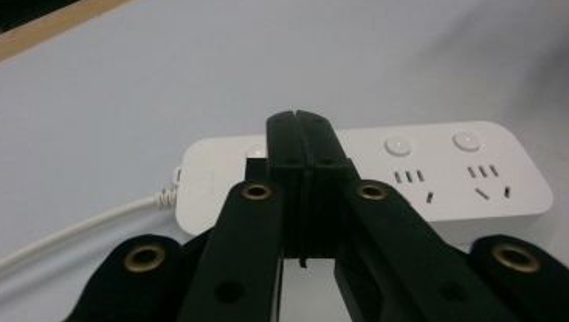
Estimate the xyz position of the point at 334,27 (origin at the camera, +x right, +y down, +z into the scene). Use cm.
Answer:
(5.1, -14.0, 35.1)

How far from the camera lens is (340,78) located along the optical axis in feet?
0.978

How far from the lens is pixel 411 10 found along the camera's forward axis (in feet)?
1.215

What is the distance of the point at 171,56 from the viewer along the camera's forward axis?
32.4 centimetres

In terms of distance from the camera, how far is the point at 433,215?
0.178 metres

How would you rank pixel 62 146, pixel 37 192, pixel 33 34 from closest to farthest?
pixel 37 192, pixel 62 146, pixel 33 34

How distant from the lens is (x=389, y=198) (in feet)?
0.232

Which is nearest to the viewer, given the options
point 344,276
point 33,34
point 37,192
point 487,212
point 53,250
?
point 344,276

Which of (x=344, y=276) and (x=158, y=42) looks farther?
(x=158, y=42)

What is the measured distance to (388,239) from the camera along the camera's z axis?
0.059m

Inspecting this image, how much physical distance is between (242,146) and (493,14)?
1.068 feet

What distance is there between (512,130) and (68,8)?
0.514 meters

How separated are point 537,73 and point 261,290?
346mm

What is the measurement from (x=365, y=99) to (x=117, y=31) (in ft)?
0.913

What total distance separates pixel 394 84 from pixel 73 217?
266 mm

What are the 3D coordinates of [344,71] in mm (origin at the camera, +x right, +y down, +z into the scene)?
(54, -80, 303)

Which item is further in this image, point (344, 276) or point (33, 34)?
point (33, 34)

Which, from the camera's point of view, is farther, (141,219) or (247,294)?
(141,219)

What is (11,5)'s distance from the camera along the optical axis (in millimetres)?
1386

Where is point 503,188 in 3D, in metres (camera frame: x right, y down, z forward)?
(0.119, 0.015, 0.188)

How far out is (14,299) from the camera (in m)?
0.183

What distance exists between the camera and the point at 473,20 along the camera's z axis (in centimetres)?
35.3

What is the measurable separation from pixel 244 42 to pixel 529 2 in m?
0.316
